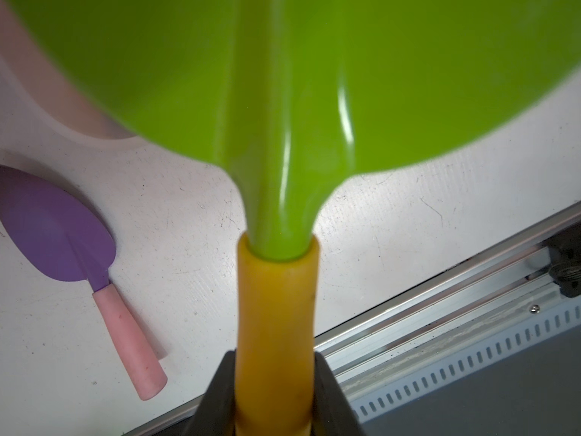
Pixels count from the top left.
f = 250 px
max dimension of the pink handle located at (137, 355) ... 10.0 cm
